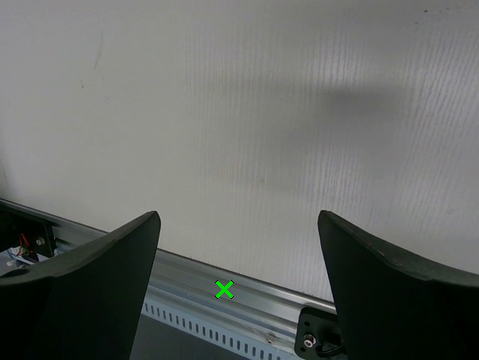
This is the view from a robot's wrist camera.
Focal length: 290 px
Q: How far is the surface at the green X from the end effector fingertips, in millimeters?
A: about 241 millimeters
